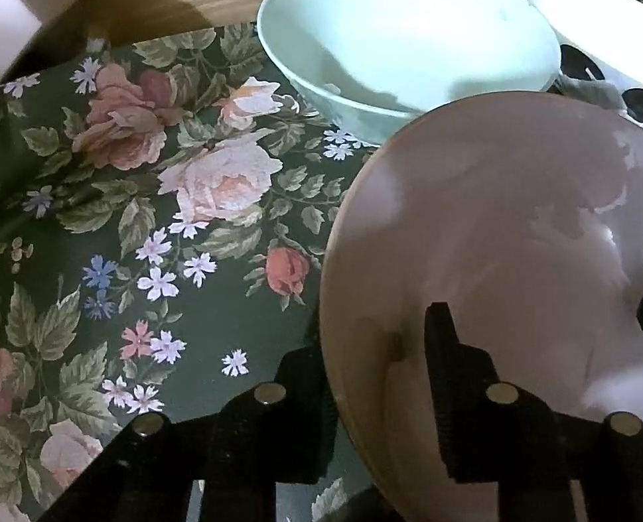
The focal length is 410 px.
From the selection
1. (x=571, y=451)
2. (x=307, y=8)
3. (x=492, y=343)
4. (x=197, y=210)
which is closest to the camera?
(x=571, y=451)

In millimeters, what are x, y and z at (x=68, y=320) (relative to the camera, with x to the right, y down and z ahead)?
(-108, 28, 147)

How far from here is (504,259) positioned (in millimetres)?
143

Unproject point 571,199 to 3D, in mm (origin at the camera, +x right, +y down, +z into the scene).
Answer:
(98, -23, 137)

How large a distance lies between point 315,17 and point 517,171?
5.52 inches

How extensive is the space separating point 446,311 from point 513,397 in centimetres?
4.0

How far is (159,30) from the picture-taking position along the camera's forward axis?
0.199m

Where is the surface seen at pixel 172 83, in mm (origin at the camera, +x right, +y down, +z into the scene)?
(-73, -80, 170)

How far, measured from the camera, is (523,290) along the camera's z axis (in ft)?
0.460

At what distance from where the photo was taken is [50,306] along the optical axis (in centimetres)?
15.0

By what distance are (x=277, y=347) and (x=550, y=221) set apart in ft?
0.377

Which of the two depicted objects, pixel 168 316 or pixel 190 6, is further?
pixel 190 6

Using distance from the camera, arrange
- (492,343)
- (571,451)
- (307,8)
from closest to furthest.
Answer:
1. (571,451)
2. (492,343)
3. (307,8)

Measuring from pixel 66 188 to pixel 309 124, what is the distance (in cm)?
12.8

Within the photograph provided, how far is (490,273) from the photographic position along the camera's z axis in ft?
0.465

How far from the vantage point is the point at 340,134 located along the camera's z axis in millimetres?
188

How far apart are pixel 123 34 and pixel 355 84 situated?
143 mm

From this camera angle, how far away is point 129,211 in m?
0.165

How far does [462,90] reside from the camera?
197mm

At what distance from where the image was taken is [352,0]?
198 millimetres

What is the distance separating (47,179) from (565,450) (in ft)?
0.671

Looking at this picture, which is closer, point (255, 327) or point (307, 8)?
point (255, 327)

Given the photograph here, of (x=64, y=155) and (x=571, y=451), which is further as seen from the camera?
(x=64, y=155)
